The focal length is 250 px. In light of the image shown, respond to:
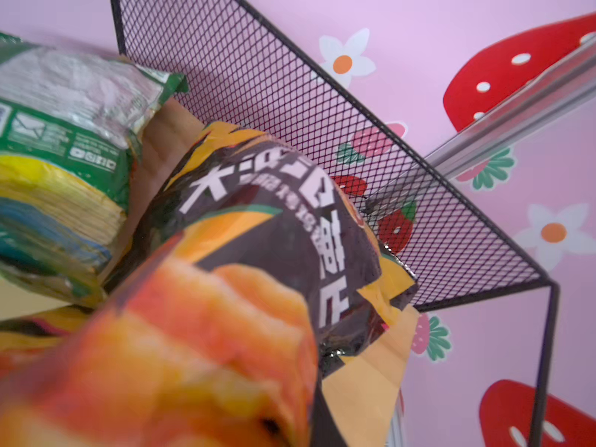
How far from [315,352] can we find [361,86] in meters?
0.280

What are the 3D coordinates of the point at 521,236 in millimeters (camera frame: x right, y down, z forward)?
(257, 14, 311)

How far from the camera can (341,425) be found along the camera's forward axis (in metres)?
0.152

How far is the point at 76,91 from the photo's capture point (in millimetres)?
108

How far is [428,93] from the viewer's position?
11.90 inches

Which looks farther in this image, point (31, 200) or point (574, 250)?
point (574, 250)

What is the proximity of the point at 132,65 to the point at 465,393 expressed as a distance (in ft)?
1.530

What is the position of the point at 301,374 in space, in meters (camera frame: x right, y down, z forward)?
(0.001, 0.045, 0.082)

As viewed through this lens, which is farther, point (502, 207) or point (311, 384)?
point (502, 207)

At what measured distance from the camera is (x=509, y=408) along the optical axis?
0.975 feet

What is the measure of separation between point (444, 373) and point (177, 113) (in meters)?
0.436

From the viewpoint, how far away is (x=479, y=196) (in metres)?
0.356

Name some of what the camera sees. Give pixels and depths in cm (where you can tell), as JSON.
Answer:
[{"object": "crinkly glossy black-and-orange snack packet", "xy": [273, 216]}, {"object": "black wire-mesh basket", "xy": [311, 97]}, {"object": "green foil packet", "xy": [41, 108], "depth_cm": 9.8}]

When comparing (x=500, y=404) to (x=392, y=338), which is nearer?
(x=392, y=338)

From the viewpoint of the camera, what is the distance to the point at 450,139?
0.368 m

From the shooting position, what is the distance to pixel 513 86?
299 mm

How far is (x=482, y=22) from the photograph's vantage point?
0.235m

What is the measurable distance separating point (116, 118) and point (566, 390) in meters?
0.420
